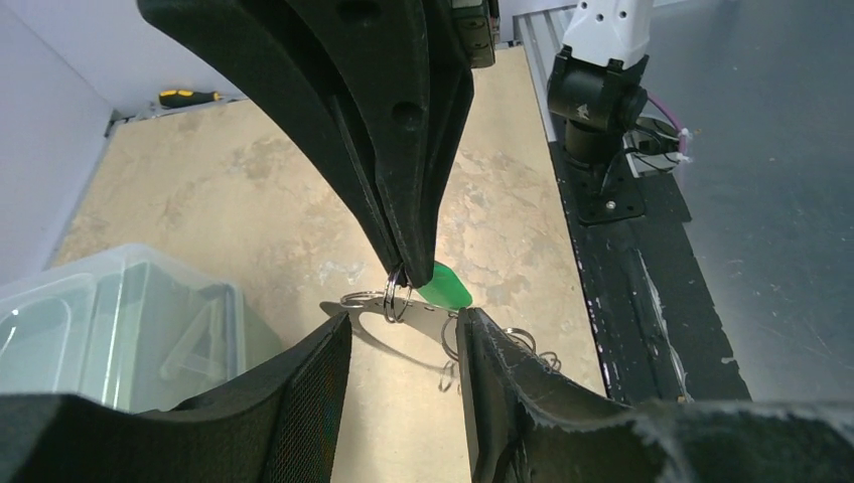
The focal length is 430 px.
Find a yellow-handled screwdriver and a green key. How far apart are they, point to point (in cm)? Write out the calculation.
Yellow-handled screwdriver: pixel (176, 98), depth ≈ 76.0 cm
Green key: pixel (443, 292), depth ≈ 16.9 cm
Difference in the image plane ≈ 53.8 cm
Depth difference = 76.0 - 16.9 = 59.1 cm
Total distance = √(difference in the image plane² + depth difference²) = √(53.8² + 59.1²) = 79.9 cm
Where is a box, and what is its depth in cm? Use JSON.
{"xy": [132, 332], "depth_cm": 28.2}
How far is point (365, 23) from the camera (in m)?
0.08
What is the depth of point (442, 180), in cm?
16.0
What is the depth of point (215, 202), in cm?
60.9
